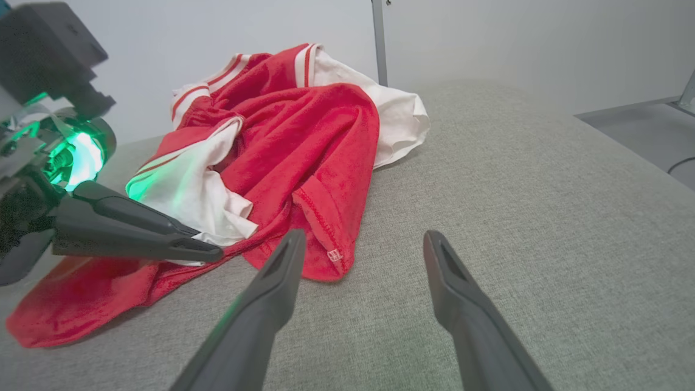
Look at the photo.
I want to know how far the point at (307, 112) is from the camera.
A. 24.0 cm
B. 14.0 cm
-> A
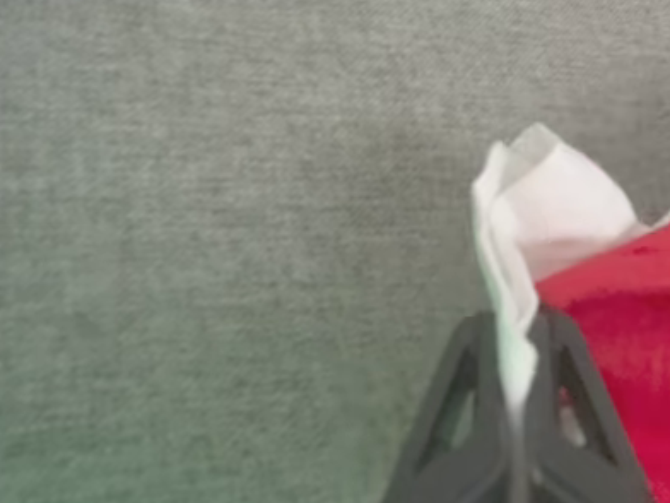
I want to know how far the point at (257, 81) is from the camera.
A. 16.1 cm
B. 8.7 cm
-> A
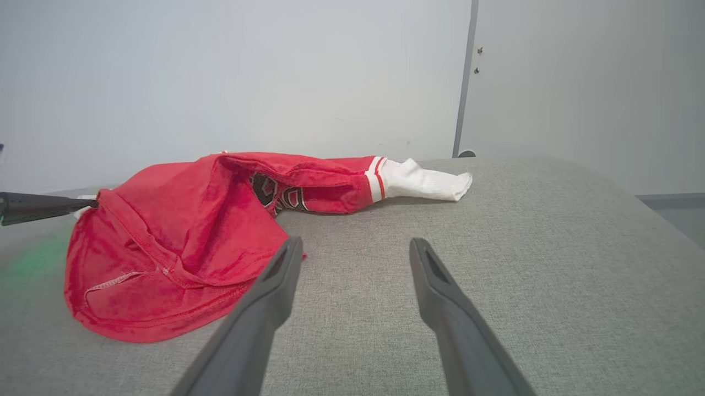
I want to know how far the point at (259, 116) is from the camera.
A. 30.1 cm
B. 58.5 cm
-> B
